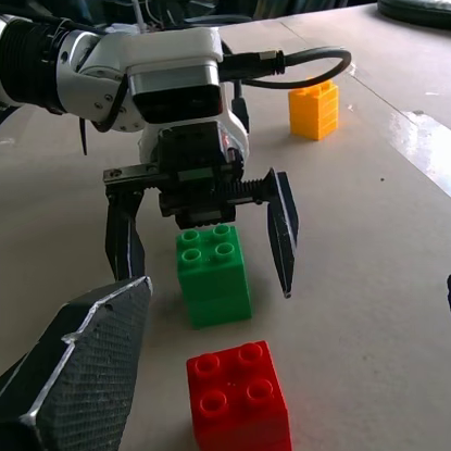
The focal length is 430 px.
Would the green cube @ [211, 270] turn out narrow enough for fingers spreading to 6.9 cm?
[A] No [B] Yes
B
Which way does the green cube @ [211, 270] have to go in the picture to reach the red cube @ [238, 402]? Up or down?
[A] down [B] up
A
